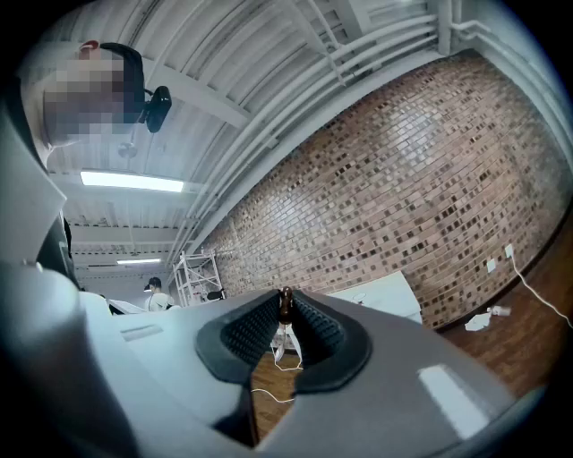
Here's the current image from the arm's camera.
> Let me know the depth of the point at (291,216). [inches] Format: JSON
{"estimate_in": 59.3}
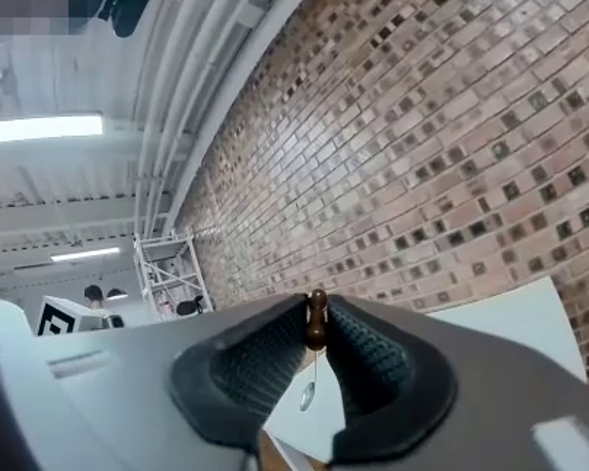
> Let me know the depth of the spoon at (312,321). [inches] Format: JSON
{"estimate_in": 4.4}
